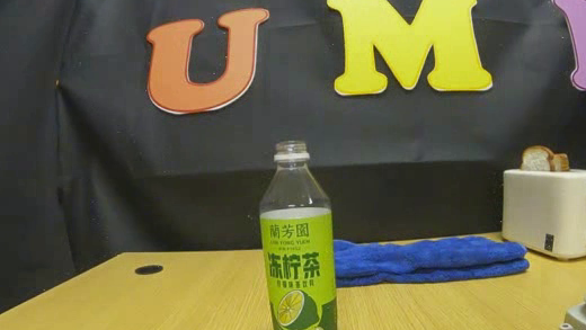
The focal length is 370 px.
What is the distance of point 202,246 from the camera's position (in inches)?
28.23

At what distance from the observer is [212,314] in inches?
14.81

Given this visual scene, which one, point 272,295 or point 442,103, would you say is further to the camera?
point 442,103

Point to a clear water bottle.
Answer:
[299,255]

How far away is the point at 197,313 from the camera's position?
0.380 metres

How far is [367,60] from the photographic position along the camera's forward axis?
69.2 centimetres

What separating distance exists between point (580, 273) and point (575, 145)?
0.416 m

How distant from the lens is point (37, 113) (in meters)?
0.713

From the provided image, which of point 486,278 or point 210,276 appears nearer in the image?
point 486,278

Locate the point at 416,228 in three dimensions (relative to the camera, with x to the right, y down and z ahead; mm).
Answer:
(244, 139, 672)

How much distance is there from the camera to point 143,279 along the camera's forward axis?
1.706ft

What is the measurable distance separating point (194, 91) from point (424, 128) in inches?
18.95

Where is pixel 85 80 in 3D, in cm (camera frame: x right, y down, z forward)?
(-52.3, -25.9, 78.0)

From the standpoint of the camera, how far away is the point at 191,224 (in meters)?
0.720

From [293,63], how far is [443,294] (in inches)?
22.12

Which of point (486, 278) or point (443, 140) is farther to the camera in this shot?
point (443, 140)

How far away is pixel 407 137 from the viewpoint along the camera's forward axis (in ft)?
2.201

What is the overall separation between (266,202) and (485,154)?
56.0 centimetres
